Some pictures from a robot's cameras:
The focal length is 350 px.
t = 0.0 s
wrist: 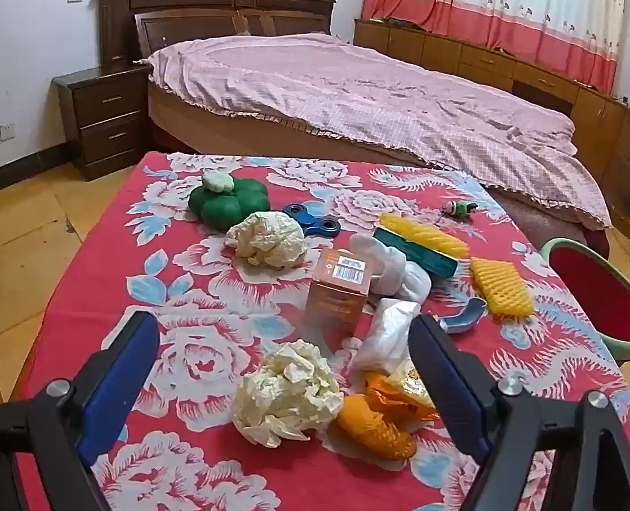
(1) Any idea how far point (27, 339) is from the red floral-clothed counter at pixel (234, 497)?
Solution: about 99.3 centimetres
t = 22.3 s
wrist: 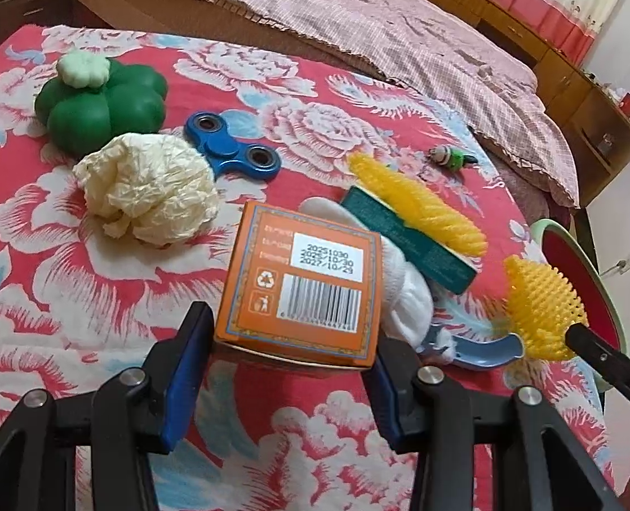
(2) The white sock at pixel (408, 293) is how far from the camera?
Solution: about 16.2 centimetres
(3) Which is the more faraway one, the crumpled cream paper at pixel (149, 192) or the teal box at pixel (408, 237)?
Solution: the teal box
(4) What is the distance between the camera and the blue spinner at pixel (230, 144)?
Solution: about 20.6 centimetres
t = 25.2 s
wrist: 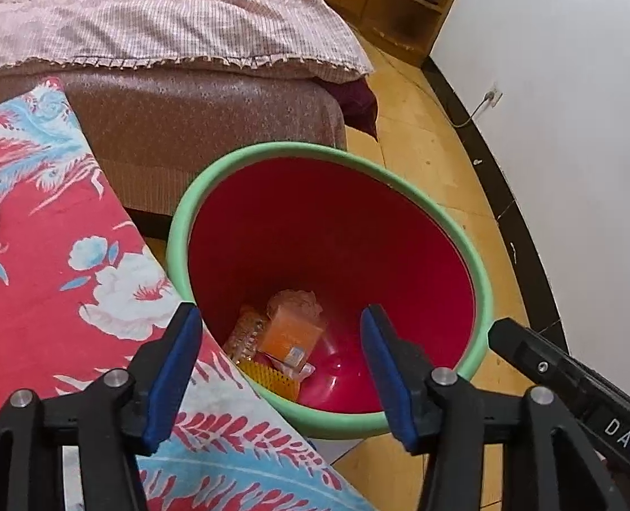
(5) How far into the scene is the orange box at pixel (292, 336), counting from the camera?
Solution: about 43.1 centimetres
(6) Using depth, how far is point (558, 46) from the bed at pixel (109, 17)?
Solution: about 142.7 centimetres
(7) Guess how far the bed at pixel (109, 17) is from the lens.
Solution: about 42.6 centimetres
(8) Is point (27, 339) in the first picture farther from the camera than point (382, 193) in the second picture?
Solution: yes
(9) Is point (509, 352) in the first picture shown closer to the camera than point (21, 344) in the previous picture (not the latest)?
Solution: no
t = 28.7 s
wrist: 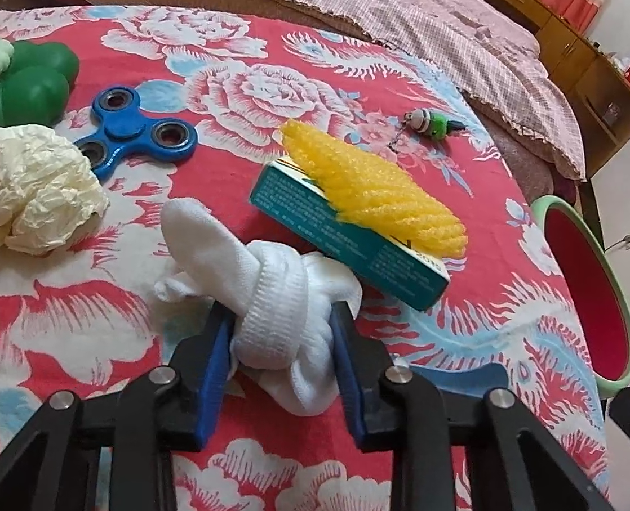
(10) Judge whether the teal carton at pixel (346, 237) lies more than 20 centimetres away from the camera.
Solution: no
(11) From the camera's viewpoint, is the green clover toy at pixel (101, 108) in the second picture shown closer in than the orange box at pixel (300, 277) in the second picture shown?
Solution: no
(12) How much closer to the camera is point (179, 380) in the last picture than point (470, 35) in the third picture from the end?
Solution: 130.1 centimetres
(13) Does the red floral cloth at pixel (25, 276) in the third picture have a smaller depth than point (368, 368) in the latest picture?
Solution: no
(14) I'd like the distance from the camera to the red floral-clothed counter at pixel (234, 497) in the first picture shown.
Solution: about 16.9 centimetres
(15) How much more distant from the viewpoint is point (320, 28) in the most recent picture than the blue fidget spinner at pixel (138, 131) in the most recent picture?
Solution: about 43.6 centimetres
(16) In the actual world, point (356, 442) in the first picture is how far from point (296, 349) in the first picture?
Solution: about 7.9 centimetres
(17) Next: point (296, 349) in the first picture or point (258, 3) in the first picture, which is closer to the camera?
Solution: point (296, 349) in the first picture
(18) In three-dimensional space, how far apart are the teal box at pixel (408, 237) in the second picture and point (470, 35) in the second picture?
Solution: about 178.6 centimetres
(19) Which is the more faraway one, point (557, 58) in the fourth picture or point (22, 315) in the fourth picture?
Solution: point (557, 58) in the fourth picture
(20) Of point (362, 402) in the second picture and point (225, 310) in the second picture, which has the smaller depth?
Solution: point (225, 310) in the second picture
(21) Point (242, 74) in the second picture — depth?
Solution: about 27.8 centimetres
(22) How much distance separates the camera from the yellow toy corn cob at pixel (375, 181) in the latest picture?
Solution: about 13.2 centimetres
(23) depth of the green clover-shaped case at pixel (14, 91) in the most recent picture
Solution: about 11.5 centimetres
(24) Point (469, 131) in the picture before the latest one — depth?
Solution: about 147.4 centimetres
